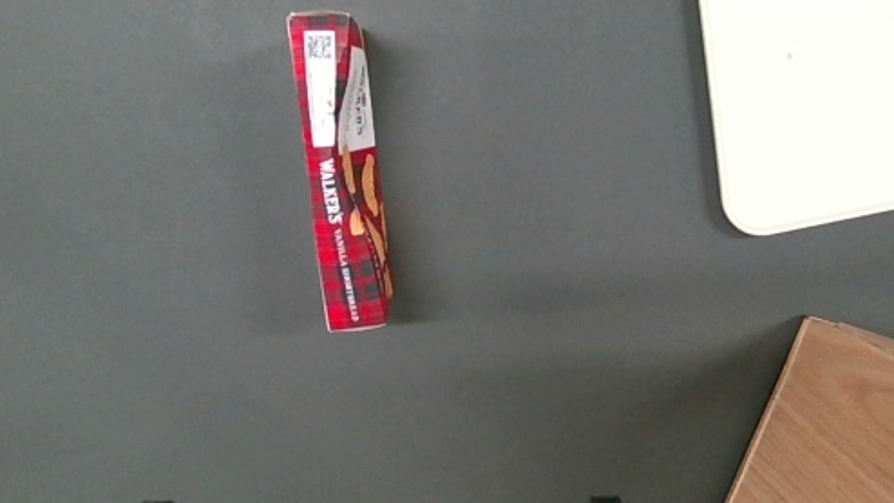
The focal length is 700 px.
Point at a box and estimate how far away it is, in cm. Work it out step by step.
Position in the image: (330, 66)
Edge pixels: (323, 11), (362, 327)
Apparent size = √((362 - 323)² + (327 - 11)²) = 318 px
True size ≈ 20.6 cm
Distance = focal length · true size / apparent size = 700 · 20.6 / 318 = 45.3 cm
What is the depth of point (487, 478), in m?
0.623
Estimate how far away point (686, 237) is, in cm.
57.6
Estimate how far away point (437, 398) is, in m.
0.606
